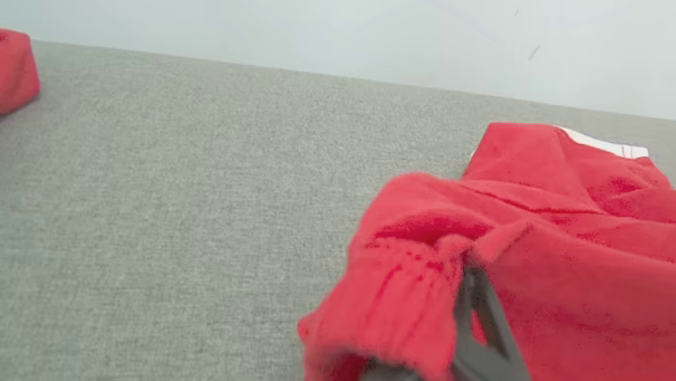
From the lens, point 329,81 is about 16.4 in away.
Relative to the camera, point 90,372 sits at a depth of 7.2 in.
A straight line from point 17,369 to point 536,150 would be 9.5 in long.
From the viewpoint of this photo, point 258,161 is 11.6 in away.
In this image, the depth of point 210,127 is roughly 12.7 in.
